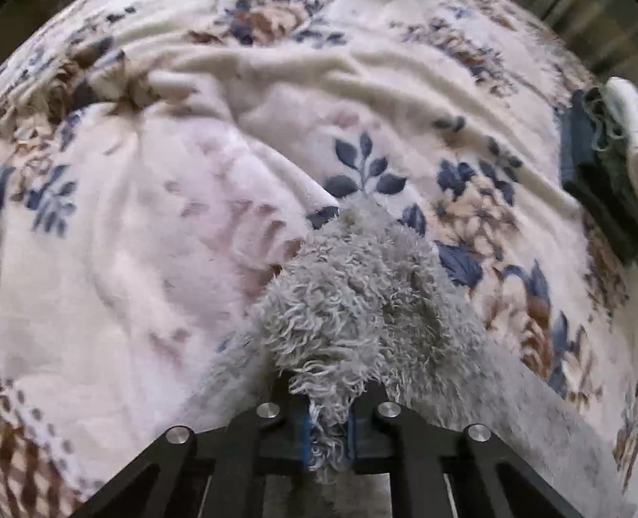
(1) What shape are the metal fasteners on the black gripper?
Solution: Round
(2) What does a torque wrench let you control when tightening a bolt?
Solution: How much torque is applied
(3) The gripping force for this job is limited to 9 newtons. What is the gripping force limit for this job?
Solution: 9 newtons
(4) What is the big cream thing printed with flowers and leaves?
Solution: A floral blanket or bedding
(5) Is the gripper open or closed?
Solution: The gripper is partly open, with grey fluffy fabric between its jaws.
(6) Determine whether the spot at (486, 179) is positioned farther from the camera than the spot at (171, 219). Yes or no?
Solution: Yes.
